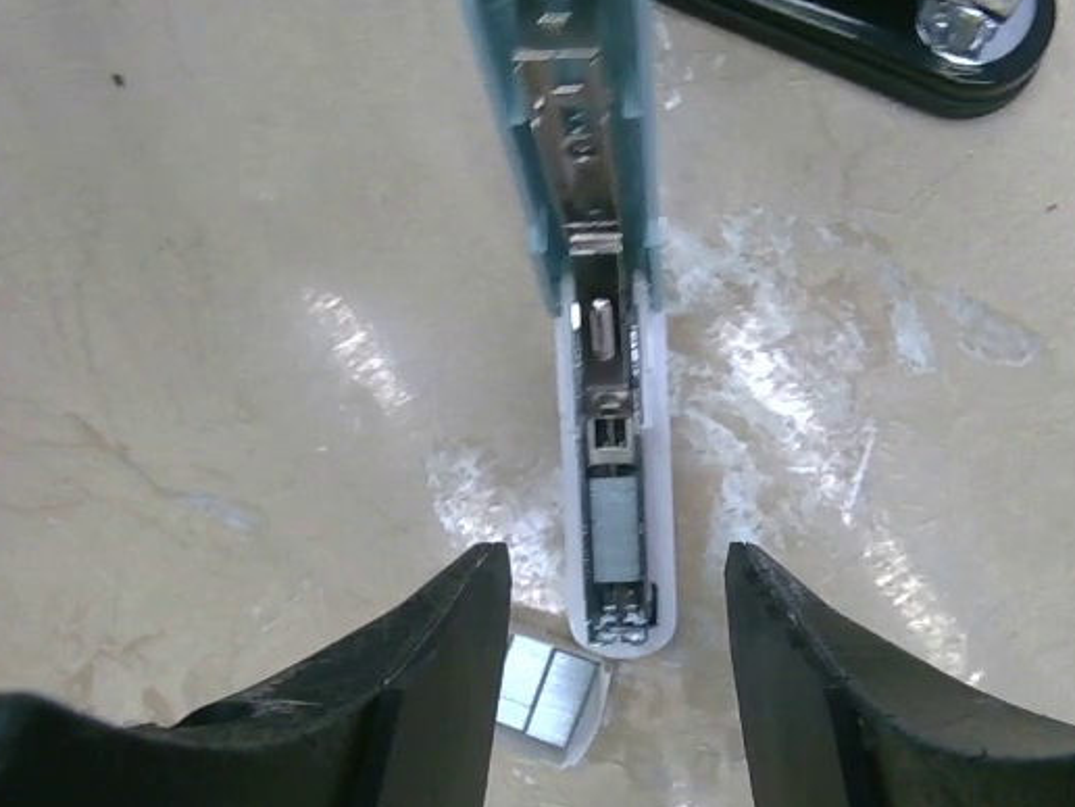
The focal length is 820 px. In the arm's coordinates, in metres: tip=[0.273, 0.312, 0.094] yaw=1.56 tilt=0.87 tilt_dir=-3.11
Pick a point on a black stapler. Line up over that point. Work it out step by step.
Black stapler: at (936, 28)
Going straight down, the gripper lands at: (629, 531)
Error right in the image ~ 0.076 m
Error up in the image ~ 0.124 m
Image right, in the arm's axes = (cos(yaw), sin(yaw)) = (cos(1.56), sin(1.56)) = (0.011, 1.000)
Image up, in the arm's axes = (-sin(yaw), cos(yaw)) = (-1.000, 0.011)
Move = error right * image right + error up * image up = 0.076 * (0.011, 1.000) + 0.124 * (-1.000, 0.011) = (-0.123, 0.077) m
Target = tip + move = (0.273, 0.312) + (-0.123, 0.077) = (0.150, 0.389) m
Distance to move = sqrt((-0.123)**2 + 0.077**2) = 0.145 m
Lined up before moving (within 0.02 m)? 0.145 >= 0.02, so no
